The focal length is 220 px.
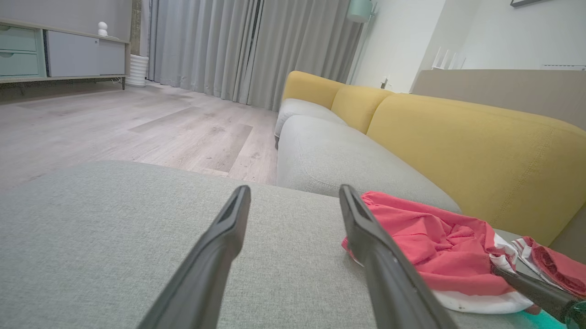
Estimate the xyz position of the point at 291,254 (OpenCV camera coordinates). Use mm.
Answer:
(-2, 94, 262)

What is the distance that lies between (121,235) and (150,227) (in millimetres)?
28

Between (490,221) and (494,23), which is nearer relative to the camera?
(490,221)

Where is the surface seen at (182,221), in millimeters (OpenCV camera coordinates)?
(-134, 57, 271)

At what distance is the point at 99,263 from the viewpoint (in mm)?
196

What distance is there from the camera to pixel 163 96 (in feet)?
8.433

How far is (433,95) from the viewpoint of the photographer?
1.506 m

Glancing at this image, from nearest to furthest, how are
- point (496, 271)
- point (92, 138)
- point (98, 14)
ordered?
1. point (496, 271)
2. point (92, 138)
3. point (98, 14)

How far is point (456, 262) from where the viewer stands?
0.263 m

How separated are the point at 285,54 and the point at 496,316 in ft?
11.821

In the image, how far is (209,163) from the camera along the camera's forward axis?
1.276 metres

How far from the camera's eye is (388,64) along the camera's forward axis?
7.199 ft

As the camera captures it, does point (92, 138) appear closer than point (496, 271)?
No

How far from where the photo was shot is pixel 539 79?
0.871 metres

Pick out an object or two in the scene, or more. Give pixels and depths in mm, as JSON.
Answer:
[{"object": "yellow backrest", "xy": [467, 146], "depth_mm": 802}]

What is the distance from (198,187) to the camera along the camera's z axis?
355mm

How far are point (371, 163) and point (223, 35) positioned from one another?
324.9 cm

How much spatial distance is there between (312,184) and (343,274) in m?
0.380
